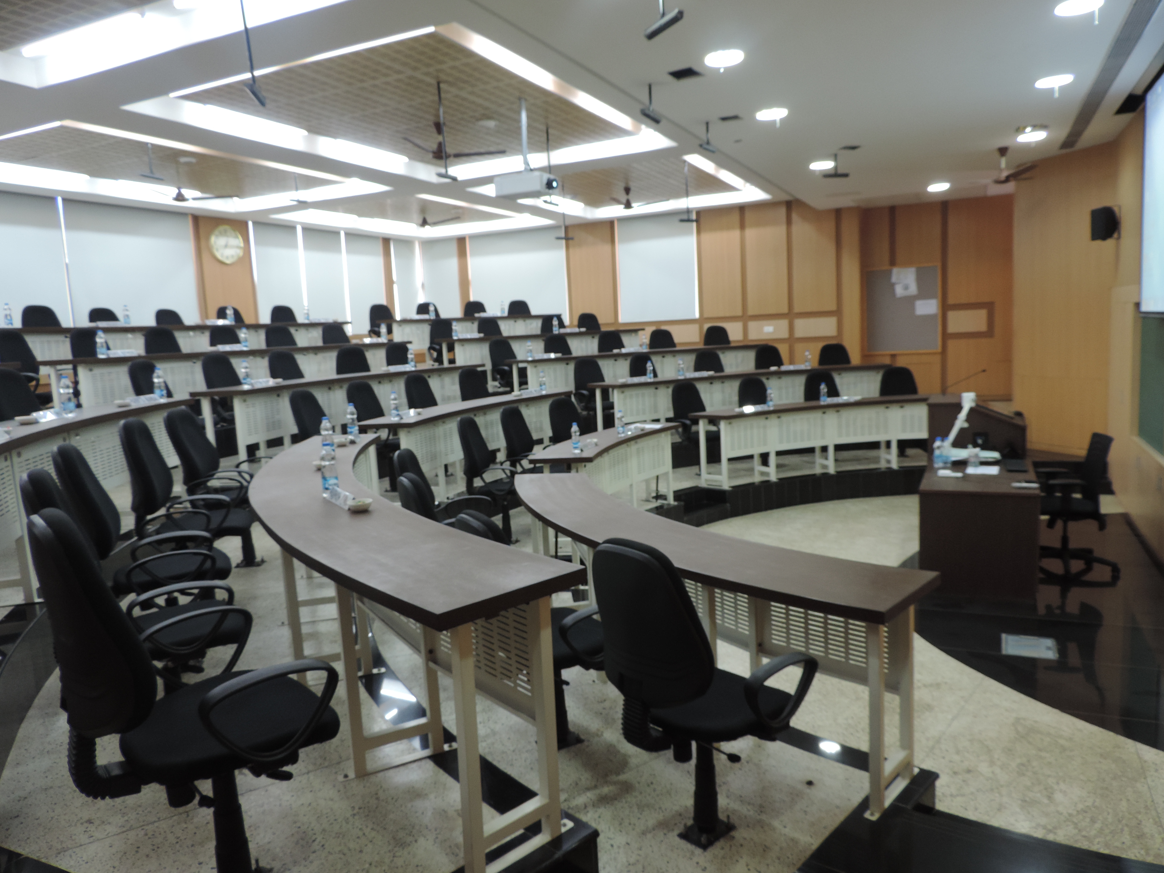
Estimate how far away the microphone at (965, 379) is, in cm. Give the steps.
Edges: (943, 390), (986, 368)
Actual span across the line of sight ≈ 45.3 cm
Apparent span = √((986 - 943)² + (390 - 368)²) = 48 px
Focal length ≈ 810 px
Depth = focal length · actual span / apparent span = 810 · 45.3 / 48 = 764.4 cm
